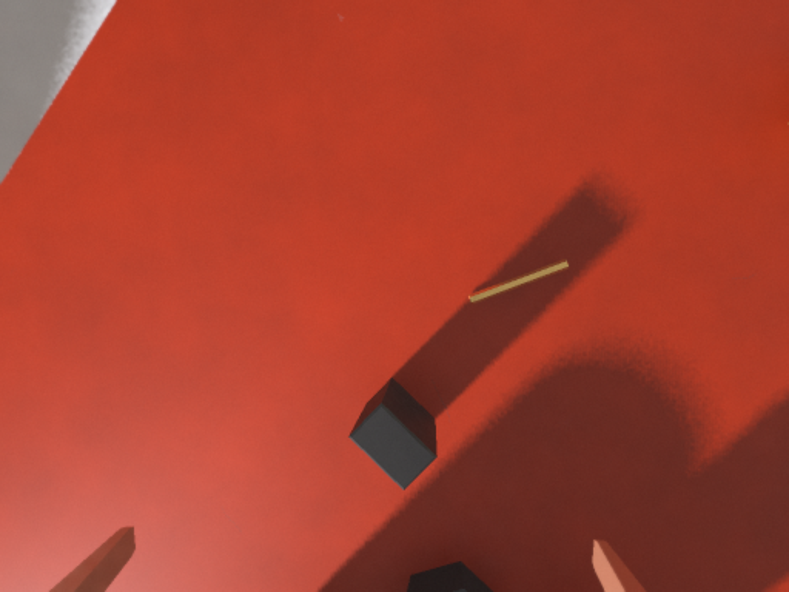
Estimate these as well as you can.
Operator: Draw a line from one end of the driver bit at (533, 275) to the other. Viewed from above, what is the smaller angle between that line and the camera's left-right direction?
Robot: 21°
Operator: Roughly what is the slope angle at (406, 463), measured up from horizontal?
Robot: 0°
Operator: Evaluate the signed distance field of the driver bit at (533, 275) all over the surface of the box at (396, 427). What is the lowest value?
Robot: 4.5 centimetres
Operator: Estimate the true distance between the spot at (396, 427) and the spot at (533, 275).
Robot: 8.7 centimetres
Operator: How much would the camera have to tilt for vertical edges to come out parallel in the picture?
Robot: 86°
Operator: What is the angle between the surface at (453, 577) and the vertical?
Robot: 0°
